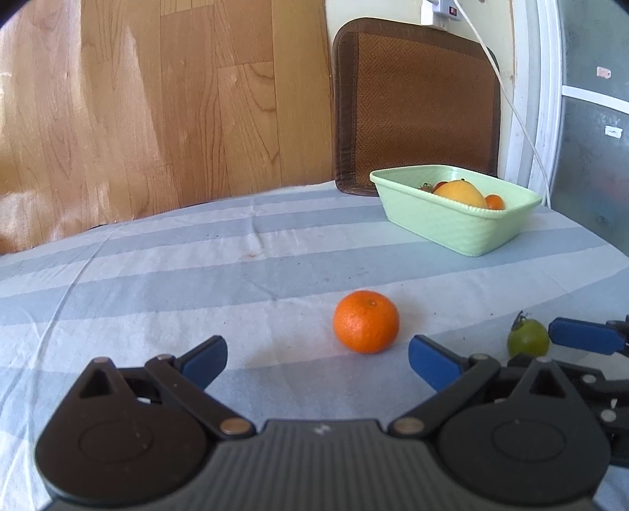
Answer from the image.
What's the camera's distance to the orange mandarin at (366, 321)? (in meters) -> Roughly 0.15 m.
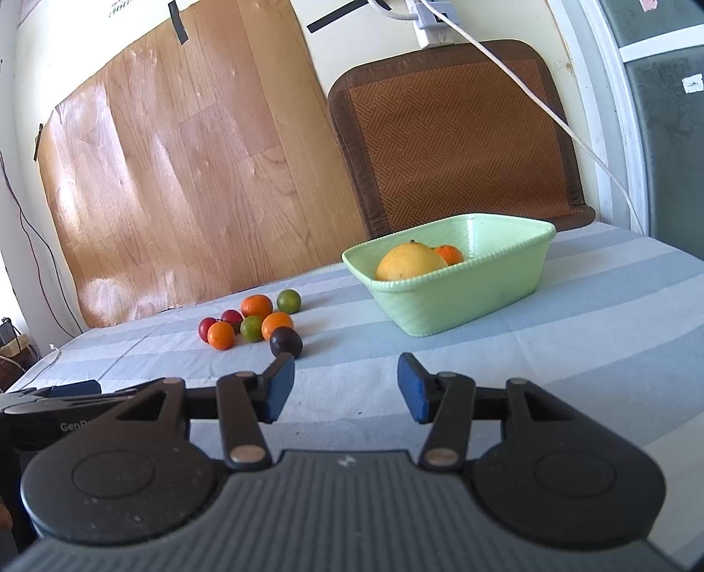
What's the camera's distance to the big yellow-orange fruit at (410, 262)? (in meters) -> Roughly 0.25 m.
